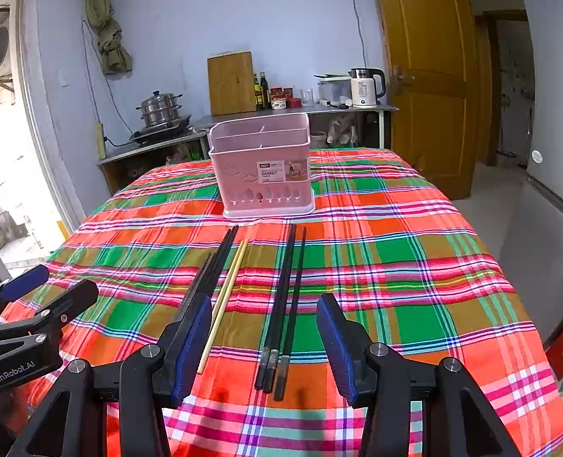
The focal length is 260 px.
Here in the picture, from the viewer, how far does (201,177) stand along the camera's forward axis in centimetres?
57.1

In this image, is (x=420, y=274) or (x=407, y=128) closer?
(x=420, y=274)

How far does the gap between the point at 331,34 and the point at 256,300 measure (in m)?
1.91

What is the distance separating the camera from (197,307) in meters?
0.10

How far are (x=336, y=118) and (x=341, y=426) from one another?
173.2 cm

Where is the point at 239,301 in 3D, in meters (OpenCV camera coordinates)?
(-0.042, 0.076, 0.259)

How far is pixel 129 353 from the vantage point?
0.664 ft

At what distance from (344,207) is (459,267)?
0.20 metres

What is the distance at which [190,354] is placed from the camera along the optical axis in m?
0.08

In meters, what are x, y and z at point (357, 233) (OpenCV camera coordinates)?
(0.101, 0.007, 0.335)

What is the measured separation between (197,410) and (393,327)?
179 mm

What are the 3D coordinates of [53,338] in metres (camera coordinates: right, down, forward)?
(-0.120, 0.058, 0.088)

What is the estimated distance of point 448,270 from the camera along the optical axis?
0.25 m

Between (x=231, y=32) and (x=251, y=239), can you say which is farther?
(x=231, y=32)

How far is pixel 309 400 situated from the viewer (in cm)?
16.2

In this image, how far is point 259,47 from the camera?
4.848ft

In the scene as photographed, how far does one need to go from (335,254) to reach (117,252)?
332mm

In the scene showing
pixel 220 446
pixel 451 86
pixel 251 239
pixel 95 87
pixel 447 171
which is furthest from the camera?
pixel 447 171

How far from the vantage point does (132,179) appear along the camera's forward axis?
1519 mm

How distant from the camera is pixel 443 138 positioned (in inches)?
59.86

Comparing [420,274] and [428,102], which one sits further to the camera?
[428,102]

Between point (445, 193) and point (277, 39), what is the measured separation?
5.569ft

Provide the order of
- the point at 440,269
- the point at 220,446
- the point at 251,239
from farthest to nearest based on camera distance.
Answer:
the point at 251,239 > the point at 440,269 > the point at 220,446
